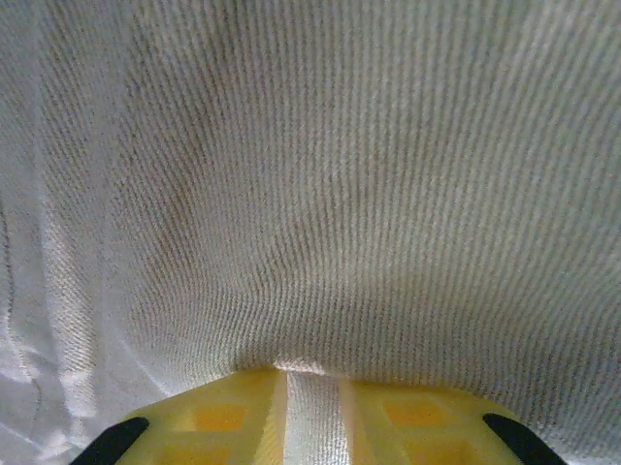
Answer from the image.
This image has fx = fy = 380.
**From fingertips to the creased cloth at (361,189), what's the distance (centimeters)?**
5.4

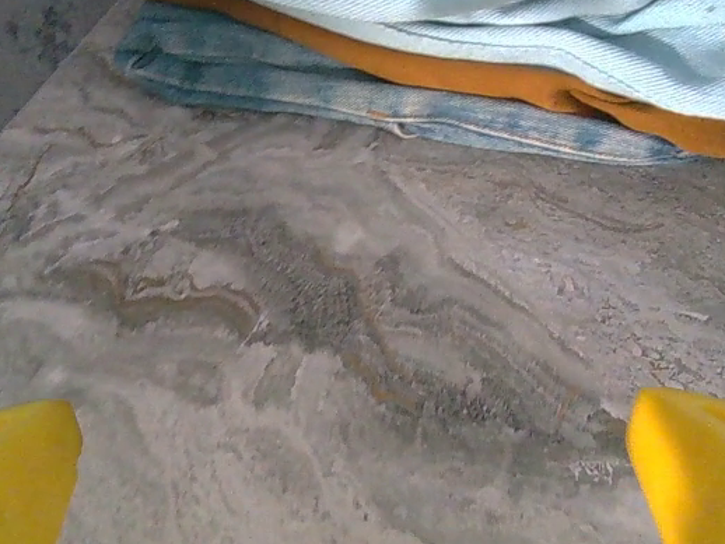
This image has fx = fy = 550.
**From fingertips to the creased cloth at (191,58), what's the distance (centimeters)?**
20.4

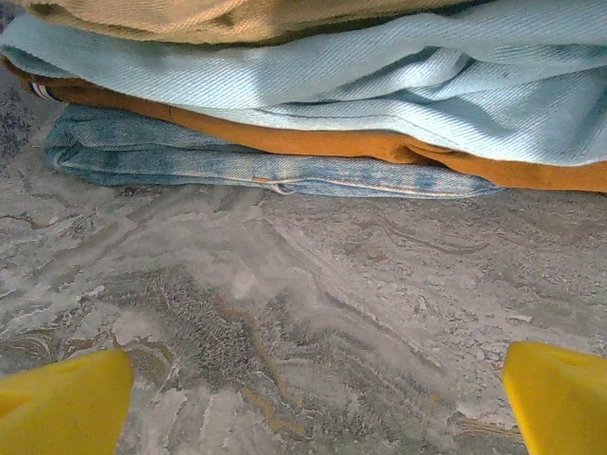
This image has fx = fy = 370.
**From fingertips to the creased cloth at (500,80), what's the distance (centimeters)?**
14.5

